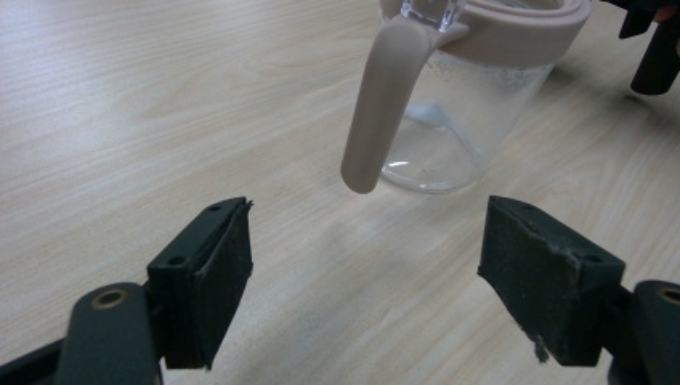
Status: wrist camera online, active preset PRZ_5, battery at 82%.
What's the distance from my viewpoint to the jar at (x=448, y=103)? Roughly 14.3cm from the viewpoint.
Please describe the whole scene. Two dark gripper fingers reach in from the lower left and lower right over a light wood-grain surface. Beyond them stands a clear container with a pinkish-beige rim and handle. Part of another dark object shows in the top right corner.
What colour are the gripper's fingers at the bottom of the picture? The gripper's fingers are black.
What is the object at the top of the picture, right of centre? It is a clear container with a handle, like a small pitcher or jar.
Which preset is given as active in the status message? The active preset is PRZ_5.
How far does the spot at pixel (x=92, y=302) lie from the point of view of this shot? Roughly 6.2cm from the viewpoint.
